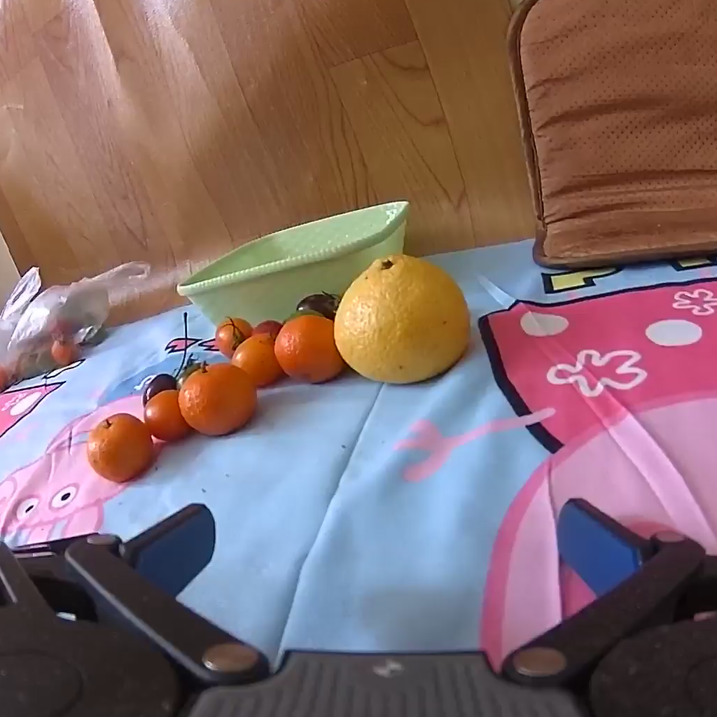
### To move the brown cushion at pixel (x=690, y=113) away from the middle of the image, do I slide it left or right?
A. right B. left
A

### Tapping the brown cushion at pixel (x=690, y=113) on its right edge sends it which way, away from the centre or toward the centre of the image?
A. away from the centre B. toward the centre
B

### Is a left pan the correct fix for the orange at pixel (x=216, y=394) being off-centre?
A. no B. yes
B

